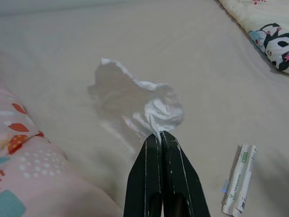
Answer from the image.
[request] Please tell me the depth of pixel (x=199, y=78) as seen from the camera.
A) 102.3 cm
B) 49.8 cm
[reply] B) 49.8 cm
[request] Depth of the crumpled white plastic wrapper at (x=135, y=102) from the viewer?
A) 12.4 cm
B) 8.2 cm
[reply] A) 12.4 cm
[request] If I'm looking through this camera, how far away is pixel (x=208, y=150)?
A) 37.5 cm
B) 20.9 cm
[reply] A) 37.5 cm
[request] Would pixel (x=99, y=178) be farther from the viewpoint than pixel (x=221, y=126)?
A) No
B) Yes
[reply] A) No
